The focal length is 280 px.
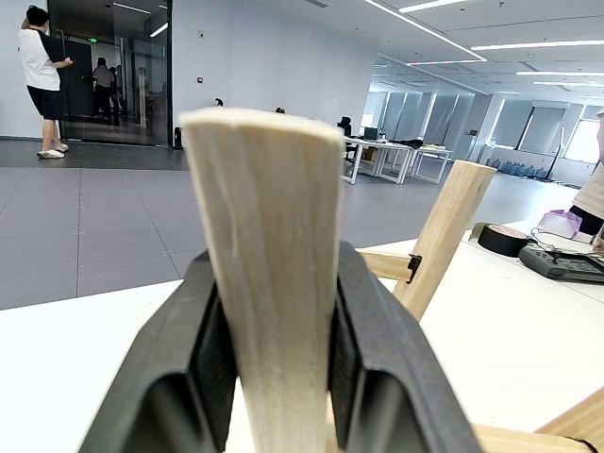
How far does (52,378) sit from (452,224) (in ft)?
1.16

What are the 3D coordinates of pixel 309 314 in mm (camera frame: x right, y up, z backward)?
(2, -18, -65)

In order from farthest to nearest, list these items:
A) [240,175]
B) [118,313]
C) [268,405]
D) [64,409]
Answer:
1. [118,313]
2. [64,409]
3. [268,405]
4. [240,175]

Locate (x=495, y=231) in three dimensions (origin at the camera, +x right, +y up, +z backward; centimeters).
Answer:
(50.2, 1.5, -72.8)

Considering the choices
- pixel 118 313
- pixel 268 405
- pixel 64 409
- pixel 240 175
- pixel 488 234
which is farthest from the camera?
pixel 488 234

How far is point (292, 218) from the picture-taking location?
59 mm

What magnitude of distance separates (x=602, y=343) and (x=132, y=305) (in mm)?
683

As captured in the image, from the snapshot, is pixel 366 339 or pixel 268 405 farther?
pixel 268 405

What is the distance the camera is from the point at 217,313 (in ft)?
0.21

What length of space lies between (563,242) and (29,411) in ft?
3.97

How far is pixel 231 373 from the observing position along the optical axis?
7.3 centimetres

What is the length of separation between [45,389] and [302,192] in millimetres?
326

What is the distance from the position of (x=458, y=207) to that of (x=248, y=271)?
0.459ft

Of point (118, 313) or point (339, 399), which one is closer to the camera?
point (339, 399)

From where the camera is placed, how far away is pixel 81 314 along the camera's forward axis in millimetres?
335

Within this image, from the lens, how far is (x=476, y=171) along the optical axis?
15.0cm

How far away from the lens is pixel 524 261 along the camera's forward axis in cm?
67.9

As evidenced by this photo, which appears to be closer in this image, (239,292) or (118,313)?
(239,292)

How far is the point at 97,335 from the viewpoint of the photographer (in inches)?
12.24

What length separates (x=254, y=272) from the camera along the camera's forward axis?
6.1 centimetres

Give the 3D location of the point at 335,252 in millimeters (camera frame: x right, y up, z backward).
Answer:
(8, -3, -63)

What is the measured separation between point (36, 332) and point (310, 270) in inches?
15.00

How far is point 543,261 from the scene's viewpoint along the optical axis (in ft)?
2.11
